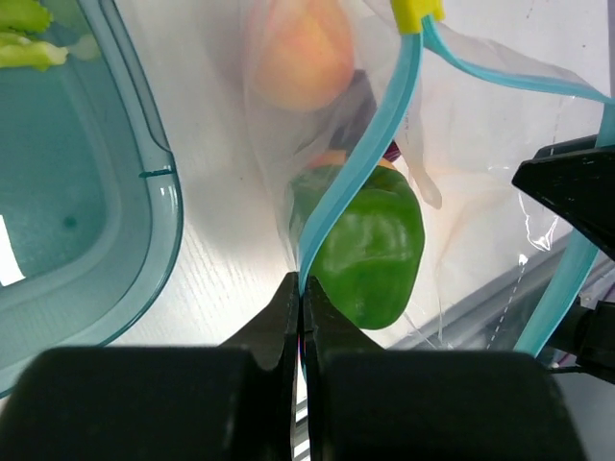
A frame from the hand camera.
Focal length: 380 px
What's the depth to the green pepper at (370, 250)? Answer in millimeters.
181 millimetres
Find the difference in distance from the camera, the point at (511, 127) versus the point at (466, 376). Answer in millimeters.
425 millimetres
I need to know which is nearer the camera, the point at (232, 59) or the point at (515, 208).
the point at (232, 59)
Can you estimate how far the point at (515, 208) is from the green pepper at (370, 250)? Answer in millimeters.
377 millimetres
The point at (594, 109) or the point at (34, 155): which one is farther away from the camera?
the point at (594, 109)
